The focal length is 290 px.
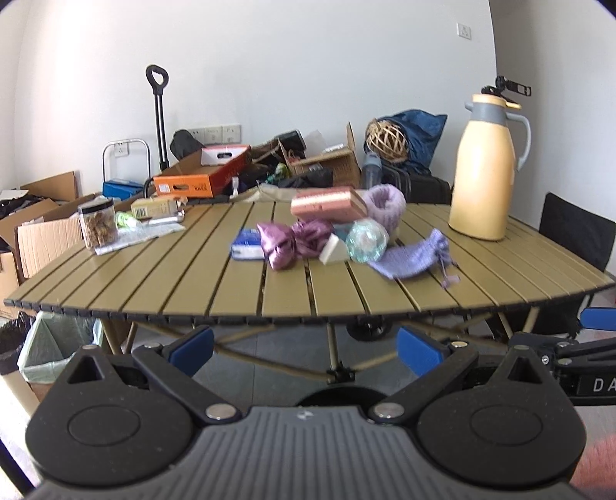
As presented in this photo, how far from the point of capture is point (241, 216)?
671 mm

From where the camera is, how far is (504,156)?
1.513 ft

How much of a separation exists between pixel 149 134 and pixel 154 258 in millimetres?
1071

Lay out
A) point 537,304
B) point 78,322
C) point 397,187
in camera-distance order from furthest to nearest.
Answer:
1. point 397,187
2. point 78,322
3. point 537,304

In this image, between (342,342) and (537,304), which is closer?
(537,304)

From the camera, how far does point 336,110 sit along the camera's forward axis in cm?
121.3

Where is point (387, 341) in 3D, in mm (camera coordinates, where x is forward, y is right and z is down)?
(982, 293, 309)

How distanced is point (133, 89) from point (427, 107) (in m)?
1.482

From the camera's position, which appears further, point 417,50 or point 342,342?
point 417,50

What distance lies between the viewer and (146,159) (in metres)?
1.207

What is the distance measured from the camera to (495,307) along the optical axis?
311mm

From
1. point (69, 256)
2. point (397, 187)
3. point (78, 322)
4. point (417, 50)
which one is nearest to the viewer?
point (69, 256)

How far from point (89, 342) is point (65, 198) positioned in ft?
3.769

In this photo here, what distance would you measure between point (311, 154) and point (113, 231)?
88.4 centimetres

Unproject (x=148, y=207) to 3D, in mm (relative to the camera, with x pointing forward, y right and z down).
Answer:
(663, -413, -129)

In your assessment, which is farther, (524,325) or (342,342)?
(342,342)

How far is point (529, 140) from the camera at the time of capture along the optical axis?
44.0cm

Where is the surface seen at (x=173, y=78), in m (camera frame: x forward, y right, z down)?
(1.076, -0.633, -0.854)

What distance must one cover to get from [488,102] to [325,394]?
665 mm

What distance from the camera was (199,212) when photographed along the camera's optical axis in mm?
711

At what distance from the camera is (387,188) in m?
0.482

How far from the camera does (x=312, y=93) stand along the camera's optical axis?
1175 mm

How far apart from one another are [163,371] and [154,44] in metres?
1.574
